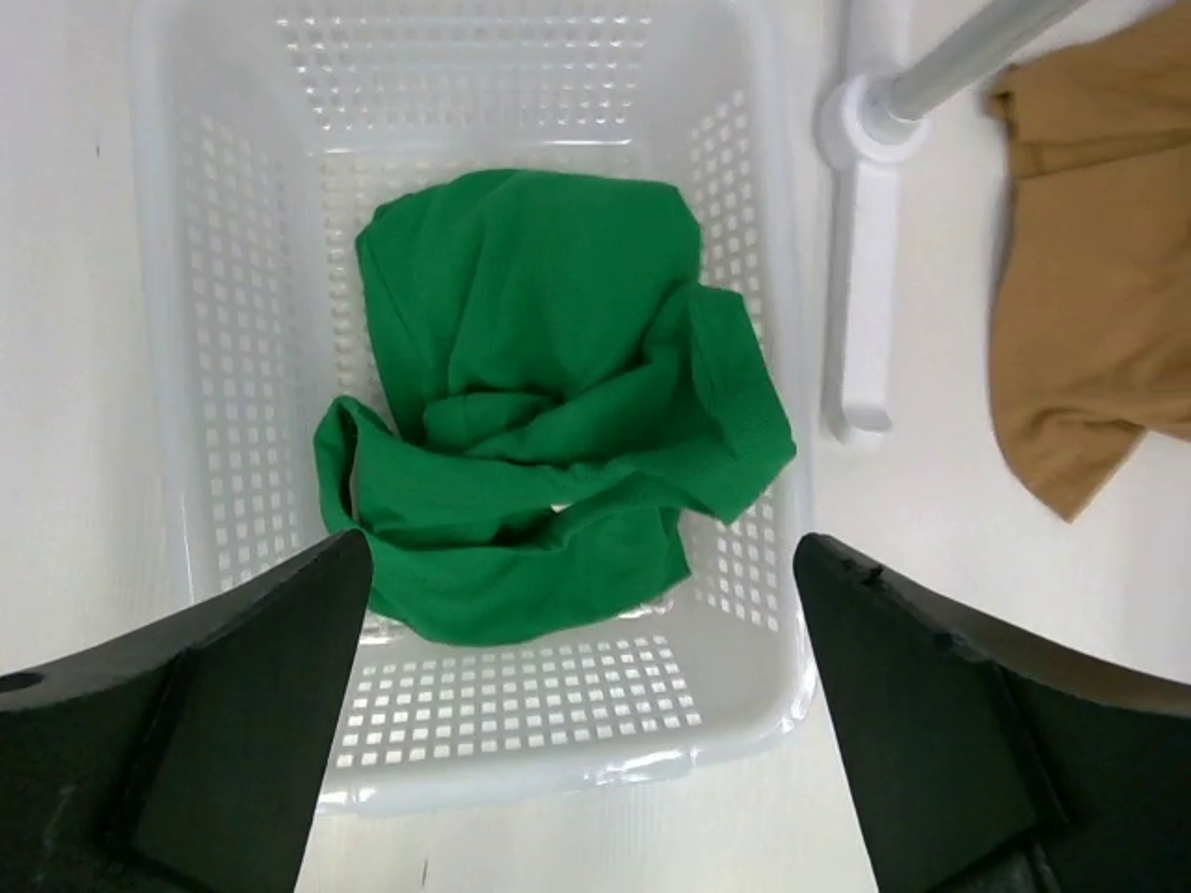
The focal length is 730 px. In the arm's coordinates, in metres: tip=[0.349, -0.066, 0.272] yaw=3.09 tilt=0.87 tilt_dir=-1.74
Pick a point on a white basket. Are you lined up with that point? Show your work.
White basket: pixel (773, 670)
Spot straight below the gripper: (532, 492)
Error right in the picture ≈ 0.109 m
Error up in the picture ≈ -0.078 m
Picture right, in the arm's axes = (cos(yaw), sin(yaw)) = (cos(3.09), sin(3.09)) = (-0.999, 0.052)
Picture up, in the arm's axes = (-sin(yaw), cos(yaw)) = (-0.052, -0.999)
Move = error right * picture right + error up * picture up = 0.109 * (-0.999, 0.052) + (-0.078) * (-0.052, -0.999) = (-0.105, 0.084) m
Goal = tip + move = (0.349, -0.066) + (-0.105, 0.084) = (0.244, 0.018) m
Distance to move = sqrt((-0.105)^2 + 0.084^2) = 0.134 m
Lined up (within 0.02 m)? 0.134 >= 0.02, so no
